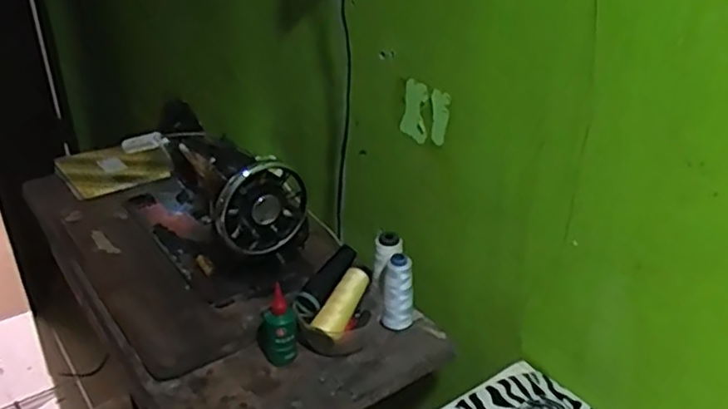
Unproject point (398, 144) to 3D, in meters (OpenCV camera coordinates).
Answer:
(0.052, -0.091, 0.991)

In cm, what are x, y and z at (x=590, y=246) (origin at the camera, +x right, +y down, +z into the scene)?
(25.8, 4.8, 74.8)

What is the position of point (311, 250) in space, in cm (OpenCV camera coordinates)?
(-8.7, 7.6, 108.1)

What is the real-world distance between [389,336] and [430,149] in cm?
27.4

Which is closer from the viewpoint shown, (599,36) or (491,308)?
(599,36)

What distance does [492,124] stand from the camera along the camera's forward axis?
829 mm

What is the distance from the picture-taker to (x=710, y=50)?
56.7cm

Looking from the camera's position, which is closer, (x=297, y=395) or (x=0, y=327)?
(x=297, y=395)

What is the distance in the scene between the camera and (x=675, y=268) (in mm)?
661

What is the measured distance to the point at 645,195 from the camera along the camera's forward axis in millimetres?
664

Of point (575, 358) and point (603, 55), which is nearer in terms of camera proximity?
point (603, 55)

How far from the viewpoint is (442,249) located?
0.967m

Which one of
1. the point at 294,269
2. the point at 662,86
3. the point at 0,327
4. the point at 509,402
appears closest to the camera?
the point at 662,86

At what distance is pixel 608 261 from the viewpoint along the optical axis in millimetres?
731

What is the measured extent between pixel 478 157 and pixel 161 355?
1.658 ft

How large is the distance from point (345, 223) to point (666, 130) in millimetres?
621

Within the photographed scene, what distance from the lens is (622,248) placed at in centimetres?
70.7

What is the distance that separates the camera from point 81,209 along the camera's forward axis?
4.042 ft

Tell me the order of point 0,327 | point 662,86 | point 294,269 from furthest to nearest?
point 0,327 > point 294,269 > point 662,86

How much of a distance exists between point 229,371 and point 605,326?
478 millimetres

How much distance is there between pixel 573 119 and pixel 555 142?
1.57 inches

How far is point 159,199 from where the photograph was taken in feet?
4.126

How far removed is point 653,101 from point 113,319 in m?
0.793
